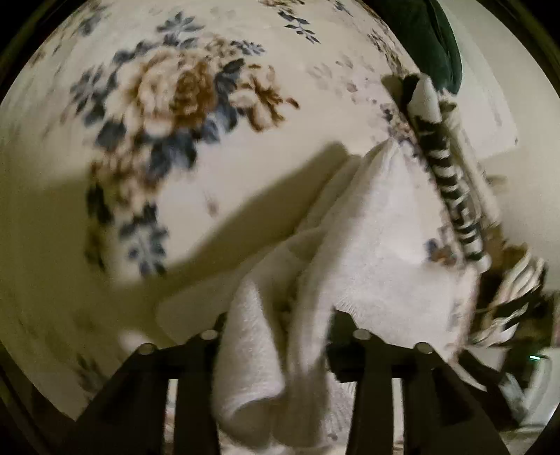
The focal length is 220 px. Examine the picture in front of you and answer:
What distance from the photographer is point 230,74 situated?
0.153m

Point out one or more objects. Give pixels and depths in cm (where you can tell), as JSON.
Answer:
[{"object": "dark green cushion", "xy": [426, 38]}, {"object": "floral blanket", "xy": [174, 104], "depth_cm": 12.8}, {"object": "small white cloth", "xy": [370, 252]}, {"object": "black-and-white striped garment", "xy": [451, 185], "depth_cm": 32.8}]

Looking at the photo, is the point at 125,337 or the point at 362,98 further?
the point at 362,98

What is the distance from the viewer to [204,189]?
0.140 m

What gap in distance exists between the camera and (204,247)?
5.46 inches

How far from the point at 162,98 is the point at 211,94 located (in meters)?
0.042

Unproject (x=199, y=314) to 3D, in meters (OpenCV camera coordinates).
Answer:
(-0.055, 0.052, 0.129)

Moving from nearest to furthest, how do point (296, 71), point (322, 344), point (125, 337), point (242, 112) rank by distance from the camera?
point (322, 344) < point (125, 337) < point (242, 112) < point (296, 71)

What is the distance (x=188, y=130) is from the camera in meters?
0.134

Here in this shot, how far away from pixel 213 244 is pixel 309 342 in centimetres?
9.2

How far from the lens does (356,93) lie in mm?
244

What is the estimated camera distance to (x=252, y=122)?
0.527ft

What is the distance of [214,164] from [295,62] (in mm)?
175

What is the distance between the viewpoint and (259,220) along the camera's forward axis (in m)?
0.160

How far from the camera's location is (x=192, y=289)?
5.21 inches

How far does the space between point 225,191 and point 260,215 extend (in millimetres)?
32

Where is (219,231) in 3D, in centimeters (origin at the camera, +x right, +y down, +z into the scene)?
(-4.3, -0.3, 14.4)

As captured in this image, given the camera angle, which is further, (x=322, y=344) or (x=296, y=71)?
(x=296, y=71)
